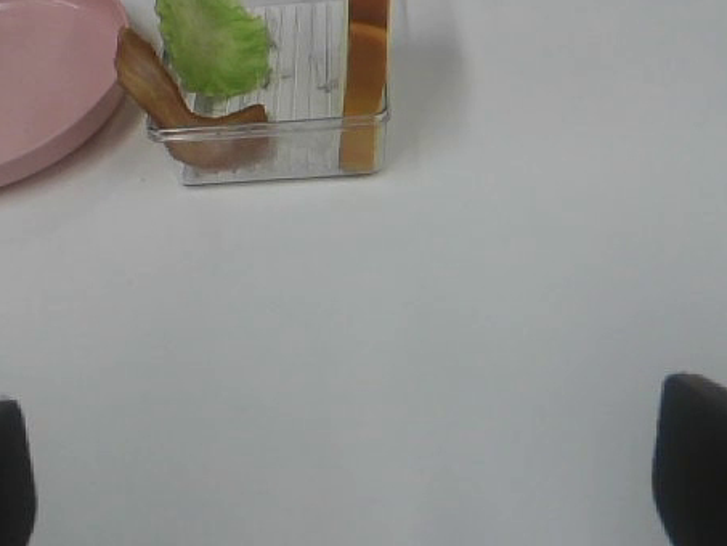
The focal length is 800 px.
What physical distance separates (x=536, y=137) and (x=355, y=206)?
0.113 metres

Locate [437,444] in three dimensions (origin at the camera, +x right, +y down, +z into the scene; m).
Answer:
(0.032, 0.074, 0.356)

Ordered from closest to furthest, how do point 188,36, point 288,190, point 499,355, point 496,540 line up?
point 496,540
point 499,355
point 288,190
point 188,36

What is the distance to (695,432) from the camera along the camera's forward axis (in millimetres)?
111

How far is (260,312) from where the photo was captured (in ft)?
1.326

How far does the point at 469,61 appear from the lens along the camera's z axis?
1.658ft

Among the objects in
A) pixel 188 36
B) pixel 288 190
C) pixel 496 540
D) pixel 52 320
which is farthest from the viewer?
pixel 188 36

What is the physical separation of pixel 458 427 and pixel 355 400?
48 mm

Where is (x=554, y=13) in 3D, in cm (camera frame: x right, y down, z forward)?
(12.5, -17.0, 52.7)

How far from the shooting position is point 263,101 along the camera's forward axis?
1.639 ft

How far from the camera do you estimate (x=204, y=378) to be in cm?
38.4

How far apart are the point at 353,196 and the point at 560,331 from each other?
13.5cm

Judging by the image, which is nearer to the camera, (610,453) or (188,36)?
(610,453)

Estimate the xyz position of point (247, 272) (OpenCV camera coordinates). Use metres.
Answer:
(-0.061, 0.000, 0.420)

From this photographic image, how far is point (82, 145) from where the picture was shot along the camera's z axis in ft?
1.598

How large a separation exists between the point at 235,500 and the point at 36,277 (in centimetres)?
17.4

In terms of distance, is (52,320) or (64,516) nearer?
(64,516)

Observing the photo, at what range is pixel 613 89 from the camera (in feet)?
1.578

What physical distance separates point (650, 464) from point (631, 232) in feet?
0.409

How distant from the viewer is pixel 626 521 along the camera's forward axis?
13.06 inches

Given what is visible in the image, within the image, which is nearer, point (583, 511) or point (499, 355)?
point (583, 511)

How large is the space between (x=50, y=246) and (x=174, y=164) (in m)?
0.082

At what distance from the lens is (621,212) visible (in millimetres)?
425
